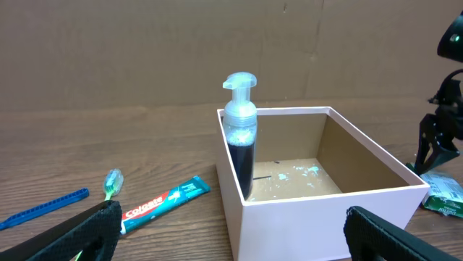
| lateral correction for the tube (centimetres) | left by 8.4 |
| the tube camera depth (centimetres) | 29.7 |
